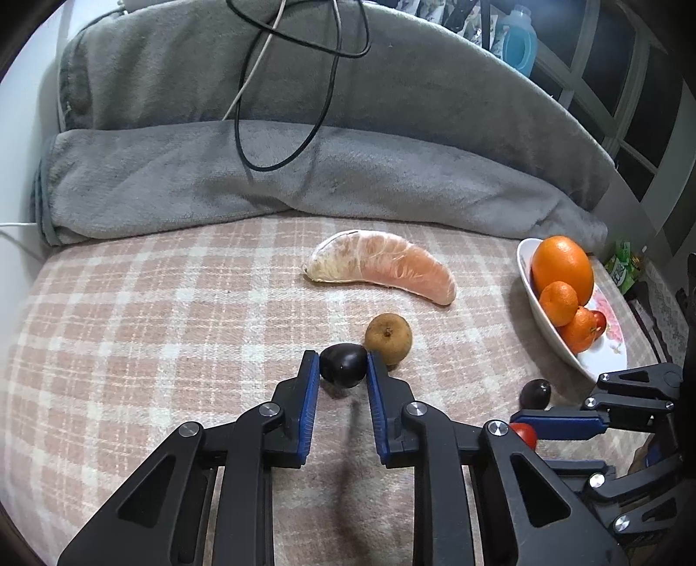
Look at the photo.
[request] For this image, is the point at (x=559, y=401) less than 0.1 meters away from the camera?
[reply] No
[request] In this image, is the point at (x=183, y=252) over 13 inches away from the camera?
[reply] No
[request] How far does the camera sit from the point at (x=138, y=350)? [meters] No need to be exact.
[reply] Roughly 0.12 meters
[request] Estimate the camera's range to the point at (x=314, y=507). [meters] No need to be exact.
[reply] Roughly 0.09 meters
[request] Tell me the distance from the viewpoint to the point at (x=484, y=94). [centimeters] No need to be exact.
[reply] Roughly 20 centimeters
